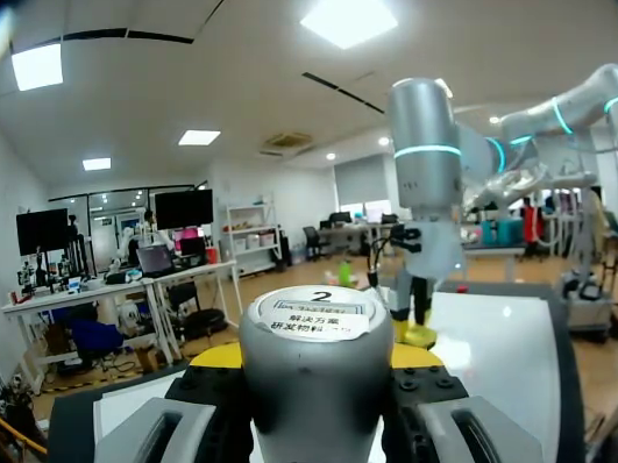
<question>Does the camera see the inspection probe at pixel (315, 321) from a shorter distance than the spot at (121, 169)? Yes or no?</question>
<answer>yes</answer>
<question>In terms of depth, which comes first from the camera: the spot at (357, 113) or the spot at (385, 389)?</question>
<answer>Comparing the spot at (357, 113) and the spot at (385, 389), the smaller distance from the camera belongs to the spot at (385, 389).</answer>
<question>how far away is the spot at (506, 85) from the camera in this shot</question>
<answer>In this image, the depth of the spot at (506, 85) is roughly 207cm.</answer>
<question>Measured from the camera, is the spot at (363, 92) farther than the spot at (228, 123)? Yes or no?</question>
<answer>no</answer>
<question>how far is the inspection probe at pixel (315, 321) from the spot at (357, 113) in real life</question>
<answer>The inspection probe at pixel (315, 321) lies at a distance from the spot at (357, 113) of about 396cm.</answer>
